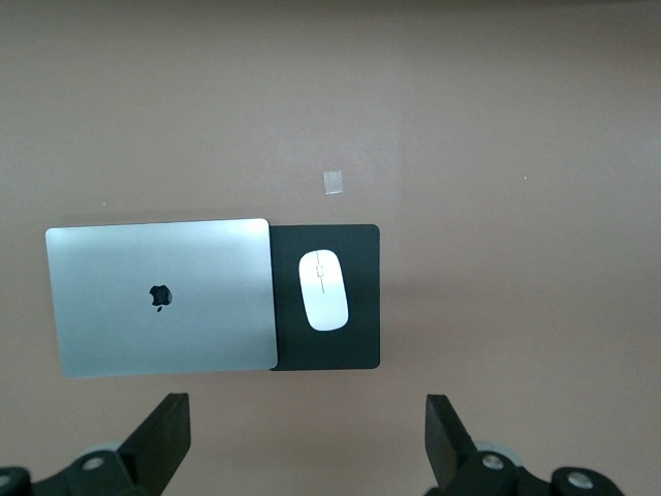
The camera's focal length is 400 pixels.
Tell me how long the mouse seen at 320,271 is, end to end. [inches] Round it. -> Approx. 4 in.
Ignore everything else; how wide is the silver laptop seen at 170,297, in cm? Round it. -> Approx. 21 cm.
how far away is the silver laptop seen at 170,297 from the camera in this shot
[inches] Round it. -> Approx. 21 in.
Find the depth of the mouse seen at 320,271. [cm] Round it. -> Approx. 54 cm.
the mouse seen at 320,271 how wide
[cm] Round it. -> Approx. 6 cm.
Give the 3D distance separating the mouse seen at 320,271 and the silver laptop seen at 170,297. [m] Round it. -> Approx. 0.21 m.
